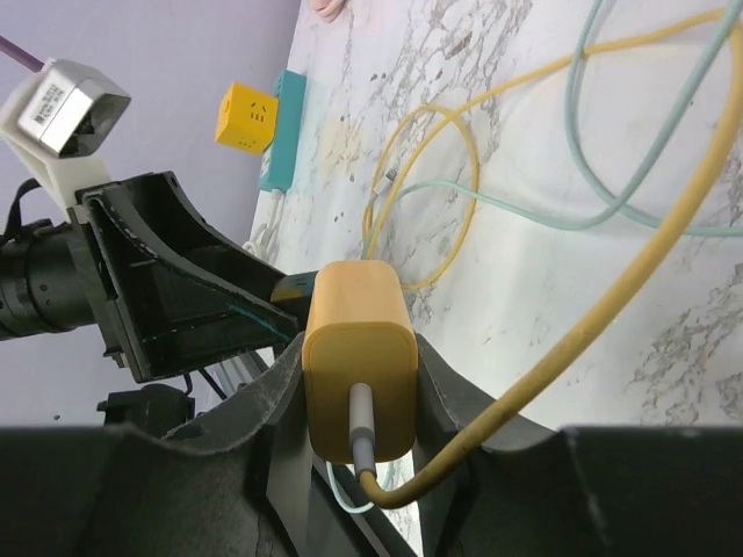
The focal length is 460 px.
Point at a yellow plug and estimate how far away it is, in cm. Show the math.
Pixel: (360, 339)
Edges: (303, 363), (417, 359)
Apparent size = √((417 − 303)² + (363 − 359)²) = 114 px
Physical size ≈ 2.8 cm
Distance from the camera = focal length × physical size / apparent size = 460 × 2.8 / 114 = 11.3 cm
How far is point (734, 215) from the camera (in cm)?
14.1
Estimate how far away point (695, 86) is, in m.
0.154
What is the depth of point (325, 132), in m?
0.492
